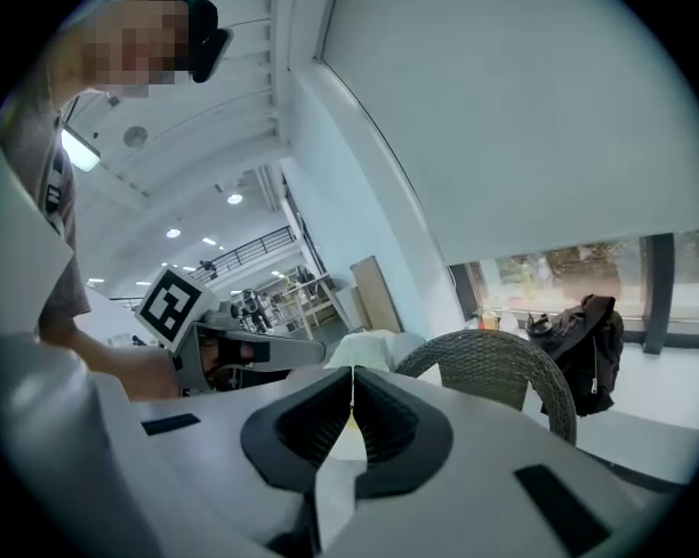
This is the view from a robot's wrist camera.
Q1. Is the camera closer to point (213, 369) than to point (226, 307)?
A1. Yes

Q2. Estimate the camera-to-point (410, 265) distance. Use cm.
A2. 84.0

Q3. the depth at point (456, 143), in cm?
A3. 49.7

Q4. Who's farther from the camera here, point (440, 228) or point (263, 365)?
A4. point (440, 228)

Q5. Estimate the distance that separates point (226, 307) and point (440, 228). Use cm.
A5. 90.7

